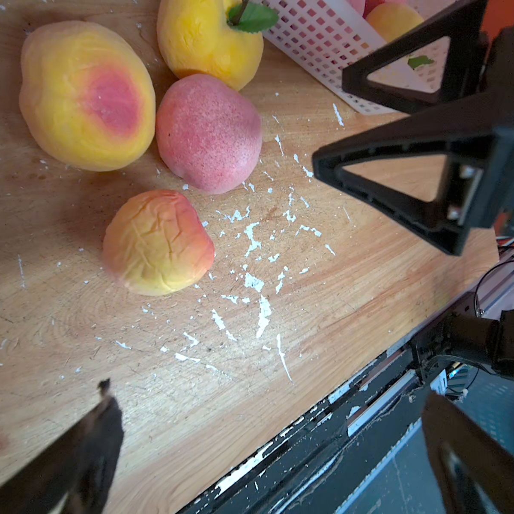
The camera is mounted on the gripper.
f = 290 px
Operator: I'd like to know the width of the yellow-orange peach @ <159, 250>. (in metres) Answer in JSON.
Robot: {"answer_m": 0.065}
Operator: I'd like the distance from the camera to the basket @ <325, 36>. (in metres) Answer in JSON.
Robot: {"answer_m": 0.260}
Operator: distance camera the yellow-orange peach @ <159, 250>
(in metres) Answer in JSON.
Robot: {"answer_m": 0.177}
